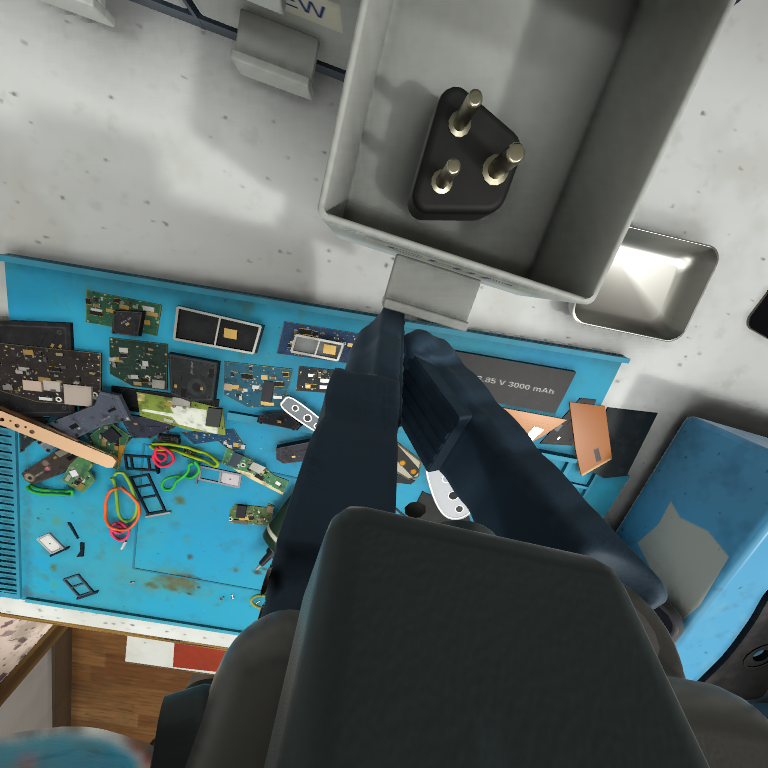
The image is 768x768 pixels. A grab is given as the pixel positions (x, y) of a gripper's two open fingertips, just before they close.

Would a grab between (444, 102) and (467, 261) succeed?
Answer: No

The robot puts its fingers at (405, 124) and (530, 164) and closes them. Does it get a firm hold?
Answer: Yes

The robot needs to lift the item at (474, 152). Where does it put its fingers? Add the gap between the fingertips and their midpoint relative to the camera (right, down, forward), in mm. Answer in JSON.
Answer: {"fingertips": [[409, 117], [516, 202]], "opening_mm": 52, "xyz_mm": [31, -85, 127]}

